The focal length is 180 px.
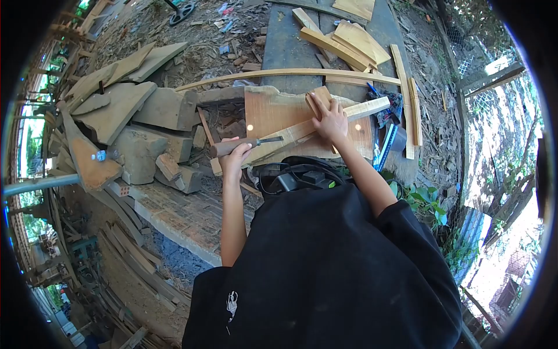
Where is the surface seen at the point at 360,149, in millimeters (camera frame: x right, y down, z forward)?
(289, -103, 568)

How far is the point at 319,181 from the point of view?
38.8 centimetres

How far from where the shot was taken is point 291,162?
1.555 feet

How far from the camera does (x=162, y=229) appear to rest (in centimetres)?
69.1

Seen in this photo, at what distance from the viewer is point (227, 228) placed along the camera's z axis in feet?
1.187

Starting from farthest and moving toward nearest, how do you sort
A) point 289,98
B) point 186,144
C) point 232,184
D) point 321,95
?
point 186,144, point 289,98, point 321,95, point 232,184

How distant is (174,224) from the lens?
729mm

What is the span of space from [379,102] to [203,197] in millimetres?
1235

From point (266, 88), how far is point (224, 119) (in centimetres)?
78.4

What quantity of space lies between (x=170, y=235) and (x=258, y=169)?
525 mm

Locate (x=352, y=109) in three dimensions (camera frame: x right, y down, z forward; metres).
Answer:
(0.257, -0.234, 0.536)

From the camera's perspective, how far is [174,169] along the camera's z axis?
1.018 metres

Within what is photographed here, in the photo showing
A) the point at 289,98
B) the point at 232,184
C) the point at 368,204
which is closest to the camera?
the point at 368,204

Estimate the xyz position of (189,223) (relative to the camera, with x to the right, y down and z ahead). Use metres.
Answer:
(-0.445, 0.228, 0.806)

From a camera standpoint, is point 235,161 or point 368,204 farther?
point 235,161

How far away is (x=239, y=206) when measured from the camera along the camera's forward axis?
38.6 centimetres

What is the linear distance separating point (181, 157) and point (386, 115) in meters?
1.180

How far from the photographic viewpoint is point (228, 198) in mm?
374

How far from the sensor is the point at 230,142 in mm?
396

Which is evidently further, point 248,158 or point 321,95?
point 248,158

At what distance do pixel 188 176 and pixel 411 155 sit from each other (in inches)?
48.49

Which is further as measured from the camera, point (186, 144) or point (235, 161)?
point (186, 144)

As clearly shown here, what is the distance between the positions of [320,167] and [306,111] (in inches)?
10.48
